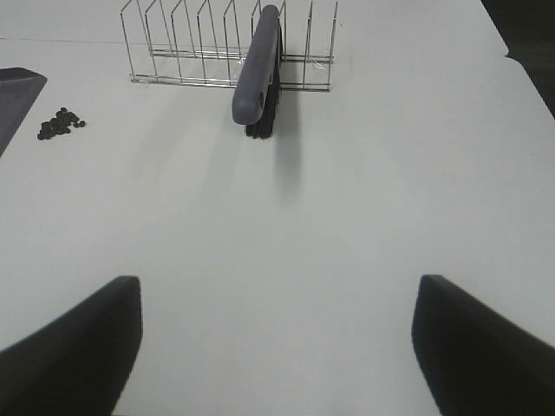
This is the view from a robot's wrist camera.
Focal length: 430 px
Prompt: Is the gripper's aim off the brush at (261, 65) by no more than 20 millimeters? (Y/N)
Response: N.

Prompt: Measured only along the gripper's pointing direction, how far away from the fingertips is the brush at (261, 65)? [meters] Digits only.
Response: 0.365

